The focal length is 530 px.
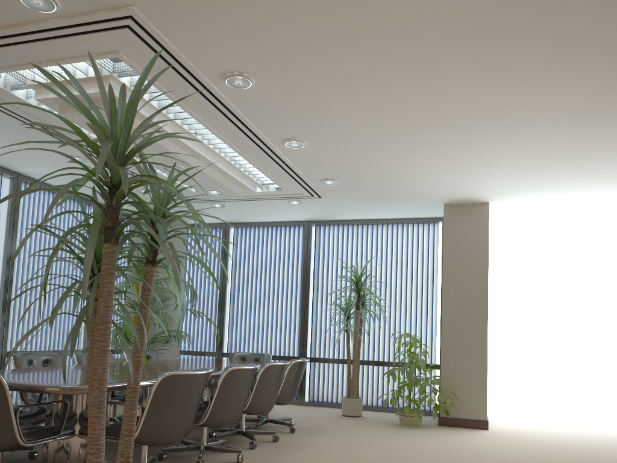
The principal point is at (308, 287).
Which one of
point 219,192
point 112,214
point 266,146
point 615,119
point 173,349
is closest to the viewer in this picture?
point 112,214

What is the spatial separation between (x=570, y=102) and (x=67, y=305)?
685cm

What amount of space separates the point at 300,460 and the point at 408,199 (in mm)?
3964

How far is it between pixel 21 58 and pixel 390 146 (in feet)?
10.6

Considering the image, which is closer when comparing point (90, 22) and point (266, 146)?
point (90, 22)

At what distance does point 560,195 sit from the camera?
6.77 metres

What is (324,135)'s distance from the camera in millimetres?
5066

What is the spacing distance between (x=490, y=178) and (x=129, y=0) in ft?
14.6

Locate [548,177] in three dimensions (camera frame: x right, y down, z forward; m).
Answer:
(2.74, -1.26, 6.06)

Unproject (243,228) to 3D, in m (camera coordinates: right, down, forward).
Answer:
(-1.14, -1.05, 9.36)

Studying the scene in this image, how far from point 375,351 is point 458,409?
1767 mm

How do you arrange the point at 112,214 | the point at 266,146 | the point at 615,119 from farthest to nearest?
the point at 266,146 → the point at 615,119 → the point at 112,214

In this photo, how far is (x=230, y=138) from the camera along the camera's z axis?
17.2ft

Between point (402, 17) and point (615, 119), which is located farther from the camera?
point (615, 119)

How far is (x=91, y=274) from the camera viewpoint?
74.9 inches

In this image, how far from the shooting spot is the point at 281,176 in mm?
6437

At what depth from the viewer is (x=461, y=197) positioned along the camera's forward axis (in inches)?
278

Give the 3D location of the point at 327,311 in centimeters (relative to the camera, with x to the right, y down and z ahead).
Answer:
(31, 38, 877)

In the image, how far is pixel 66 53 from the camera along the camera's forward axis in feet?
12.3

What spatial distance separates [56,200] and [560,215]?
775 cm

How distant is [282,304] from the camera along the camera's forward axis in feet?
29.7

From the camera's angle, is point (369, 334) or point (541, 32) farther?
point (369, 334)

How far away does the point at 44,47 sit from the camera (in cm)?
365
